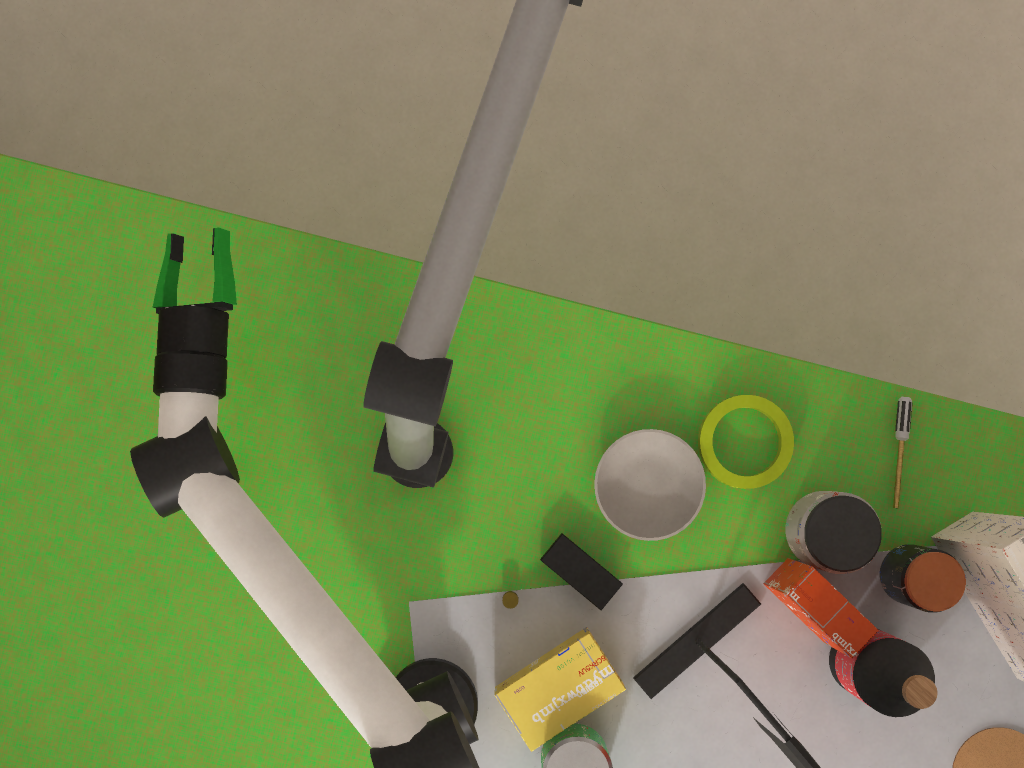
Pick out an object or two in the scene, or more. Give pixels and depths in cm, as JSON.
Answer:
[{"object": "bottle", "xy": [887, 675], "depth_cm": 186.9}, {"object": "jar", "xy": [922, 578], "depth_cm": 196.0}]

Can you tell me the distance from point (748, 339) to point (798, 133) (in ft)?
1.010

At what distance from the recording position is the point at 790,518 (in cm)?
207.3

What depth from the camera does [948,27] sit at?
2765 mm

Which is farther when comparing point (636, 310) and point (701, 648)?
point (636, 310)

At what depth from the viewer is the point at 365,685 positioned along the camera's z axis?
1778 millimetres

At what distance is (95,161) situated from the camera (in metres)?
2.759

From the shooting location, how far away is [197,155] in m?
2.759

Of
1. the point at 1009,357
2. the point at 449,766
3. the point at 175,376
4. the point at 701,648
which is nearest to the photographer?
the point at 449,766

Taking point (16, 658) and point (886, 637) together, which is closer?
point (886, 637)

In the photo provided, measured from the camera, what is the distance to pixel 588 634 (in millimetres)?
2024

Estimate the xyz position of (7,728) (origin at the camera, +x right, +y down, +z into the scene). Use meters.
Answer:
(-0.556, 0.379, 2.098)

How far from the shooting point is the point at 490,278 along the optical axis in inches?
108.28

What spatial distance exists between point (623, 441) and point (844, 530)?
0.265 metres

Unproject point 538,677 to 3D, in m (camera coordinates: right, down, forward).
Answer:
(0.028, 0.312, 2.022)

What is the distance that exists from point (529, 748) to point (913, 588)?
0.436m

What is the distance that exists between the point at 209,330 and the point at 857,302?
3.838 feet

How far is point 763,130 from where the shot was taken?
9.051 feet
